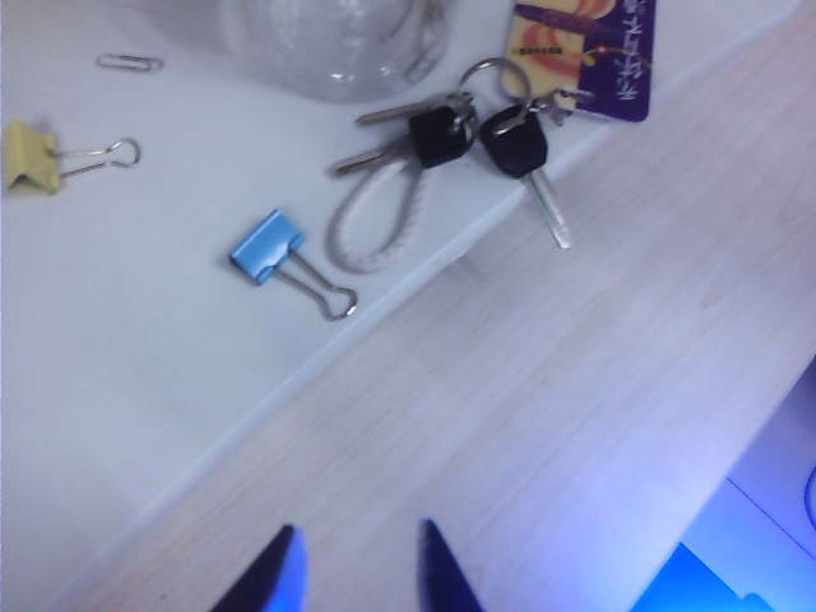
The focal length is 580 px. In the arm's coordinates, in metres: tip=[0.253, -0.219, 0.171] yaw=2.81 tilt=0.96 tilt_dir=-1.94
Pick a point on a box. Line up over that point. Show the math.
Box: at (334, 50)
Going straight down, the gripper lands at: (370, 568)
Error right in the picture ≈ -0.027 m
Error up in the picture ≈ 0.207 m
Picture right, in the arm's axes = (cos(yaw), sin(yaw)) = (cos(2.81), sin(2.81)) = (-0.946, 0.326)
Picture up, in the arm's axes = (-sin(yaw), cos(yaw)) = (-0.326, -0.946)
Move = error right × picture right + error up × picture up = -0.027 × (-0.946, 0.326) + 0.207 × (-0.326, -0.946) = (-0.042, -0.205) m
New position = tip + move = (0.253, -0.219) + (-0.042, -0.205) = (0.211, -0.424) m
Distance to move = √((-0.042)² + (-0.205)²) = 0.209 m
Lined up before the move (within 0.02 m)? 0.209 ≥ 0.02, so no
